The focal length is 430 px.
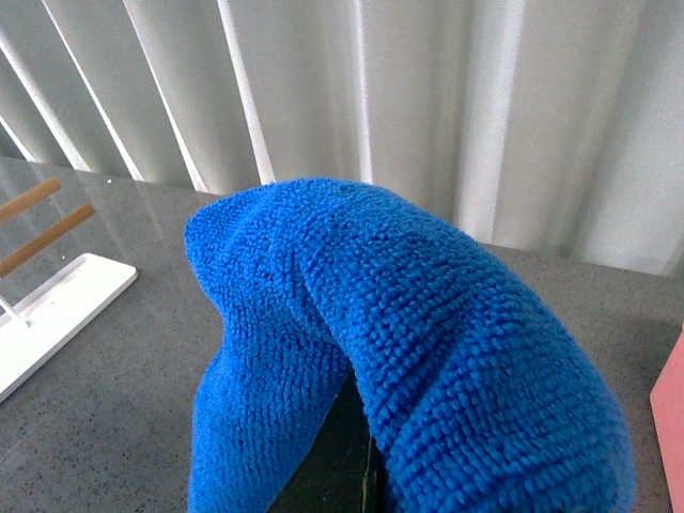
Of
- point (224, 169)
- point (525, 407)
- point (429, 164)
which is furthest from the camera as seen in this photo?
point (224, 169)

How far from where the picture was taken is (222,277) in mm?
100

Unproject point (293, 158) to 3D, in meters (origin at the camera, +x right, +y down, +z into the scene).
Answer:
(-0.070, -0.148, 0.610)

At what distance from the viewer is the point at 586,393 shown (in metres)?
0.070

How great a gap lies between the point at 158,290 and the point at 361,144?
1.054 ft

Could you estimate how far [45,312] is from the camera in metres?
0.532

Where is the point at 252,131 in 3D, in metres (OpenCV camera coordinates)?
(-0.122, -0.178, 0.583)

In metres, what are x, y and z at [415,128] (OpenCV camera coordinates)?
(0.090, -0.162, 0.519)

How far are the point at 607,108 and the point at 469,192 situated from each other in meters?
0.168

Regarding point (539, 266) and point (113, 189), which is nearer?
point (539, 266)

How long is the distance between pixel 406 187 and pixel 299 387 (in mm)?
504

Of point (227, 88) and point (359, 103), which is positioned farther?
point (227, 88)

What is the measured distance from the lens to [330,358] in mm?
94

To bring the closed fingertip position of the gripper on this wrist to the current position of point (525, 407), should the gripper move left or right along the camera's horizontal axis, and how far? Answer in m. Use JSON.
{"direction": "right", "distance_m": 0.020}

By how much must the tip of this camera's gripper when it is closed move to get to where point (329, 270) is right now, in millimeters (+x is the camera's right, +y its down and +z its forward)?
(-10, -21, -19)

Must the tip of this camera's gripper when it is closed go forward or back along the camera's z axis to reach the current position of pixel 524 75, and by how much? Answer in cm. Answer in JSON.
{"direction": "forward", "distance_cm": 30.5}

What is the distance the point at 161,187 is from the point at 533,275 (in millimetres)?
629

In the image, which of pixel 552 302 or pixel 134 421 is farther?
pixel 552 302

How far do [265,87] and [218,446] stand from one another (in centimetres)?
50.6

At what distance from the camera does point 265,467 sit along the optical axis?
10.5 cm

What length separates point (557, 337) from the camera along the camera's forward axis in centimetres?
7.4

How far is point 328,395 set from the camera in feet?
0.321

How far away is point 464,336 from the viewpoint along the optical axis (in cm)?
6.9

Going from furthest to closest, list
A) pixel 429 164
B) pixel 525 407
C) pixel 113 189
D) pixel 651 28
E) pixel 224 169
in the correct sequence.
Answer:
pixel 113 189, pixel 224 169, pixel 429 164, pixel 651 28, pixel 525 407

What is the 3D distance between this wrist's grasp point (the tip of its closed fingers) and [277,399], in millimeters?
26

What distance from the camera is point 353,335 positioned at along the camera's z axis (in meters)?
0.074

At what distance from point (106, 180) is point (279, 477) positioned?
860 mm
